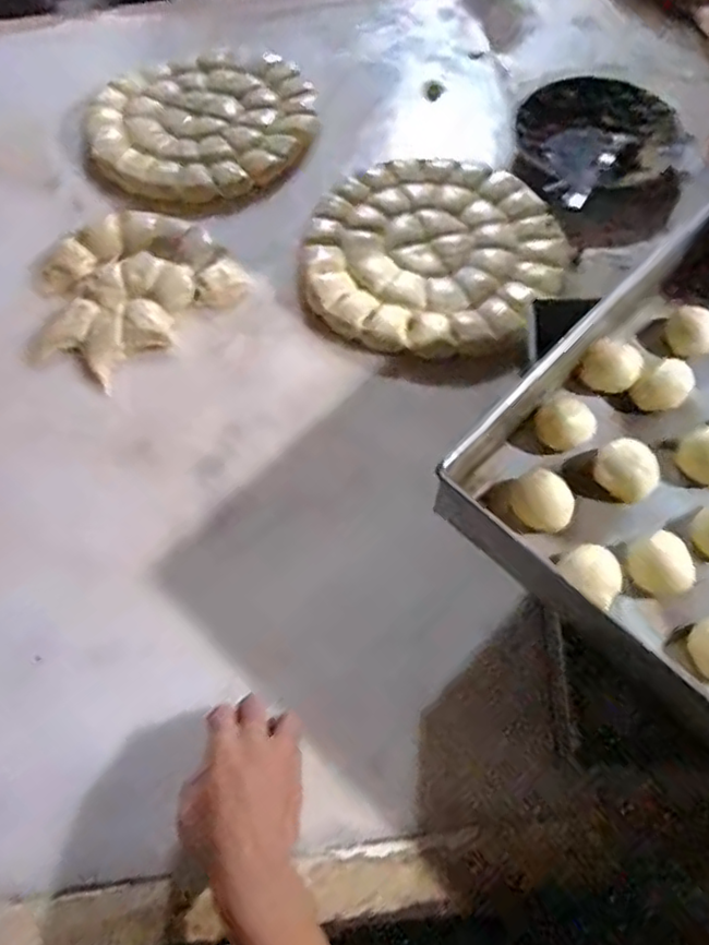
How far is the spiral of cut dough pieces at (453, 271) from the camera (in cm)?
74.9
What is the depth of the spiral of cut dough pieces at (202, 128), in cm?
89.4
